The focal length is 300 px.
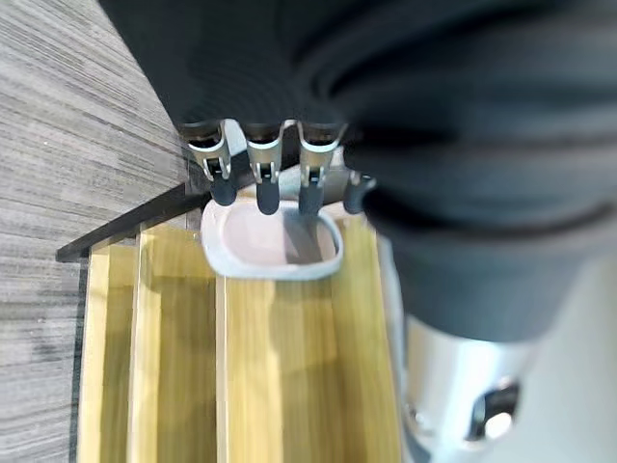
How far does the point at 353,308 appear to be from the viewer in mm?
403

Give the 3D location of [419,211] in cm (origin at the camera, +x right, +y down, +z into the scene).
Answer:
(2.2, -0.8, 6.1)

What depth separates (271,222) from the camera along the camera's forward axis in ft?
1.05

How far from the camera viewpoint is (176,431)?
393mm

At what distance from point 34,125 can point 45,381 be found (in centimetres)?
44.7

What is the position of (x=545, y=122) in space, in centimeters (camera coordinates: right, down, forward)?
(3.7, -2.0, 4.7)

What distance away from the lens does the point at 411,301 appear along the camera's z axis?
88mm

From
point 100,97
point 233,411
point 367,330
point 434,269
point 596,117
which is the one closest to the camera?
point 596,117

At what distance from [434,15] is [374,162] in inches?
1.06

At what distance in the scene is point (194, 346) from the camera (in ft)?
1.40

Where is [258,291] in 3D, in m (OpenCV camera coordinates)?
(-0.060, 0.044, 0.319)

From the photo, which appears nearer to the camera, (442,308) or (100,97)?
(442,308)

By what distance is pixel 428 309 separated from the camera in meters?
0.08

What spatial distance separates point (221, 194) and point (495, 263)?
0.438 feet

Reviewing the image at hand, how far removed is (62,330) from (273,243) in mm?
468

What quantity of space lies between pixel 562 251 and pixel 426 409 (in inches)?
3.85

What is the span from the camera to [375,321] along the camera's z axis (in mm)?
383

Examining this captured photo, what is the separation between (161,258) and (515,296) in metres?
0.42

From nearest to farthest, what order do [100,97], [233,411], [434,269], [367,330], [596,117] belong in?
[596,117] → [434,269] → [233,411] → [367,330] → [100,97]

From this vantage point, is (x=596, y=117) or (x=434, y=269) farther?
(x=434, y=269)

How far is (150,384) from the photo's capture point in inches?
14.83

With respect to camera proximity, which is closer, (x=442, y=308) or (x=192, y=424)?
(x=442, y=308)

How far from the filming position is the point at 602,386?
23.7 centimetres
